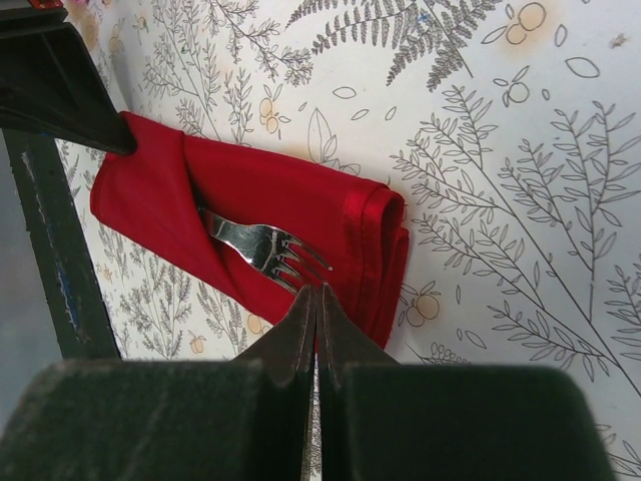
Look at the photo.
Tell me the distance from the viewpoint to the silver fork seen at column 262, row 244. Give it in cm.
19.5cm

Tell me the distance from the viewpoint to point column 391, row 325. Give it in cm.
17.0cm

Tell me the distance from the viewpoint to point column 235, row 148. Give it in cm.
20.9cm

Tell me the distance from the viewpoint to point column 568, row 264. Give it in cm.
13.0cm

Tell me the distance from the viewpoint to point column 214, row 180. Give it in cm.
21.6cm

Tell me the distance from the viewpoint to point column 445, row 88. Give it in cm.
14.9cm

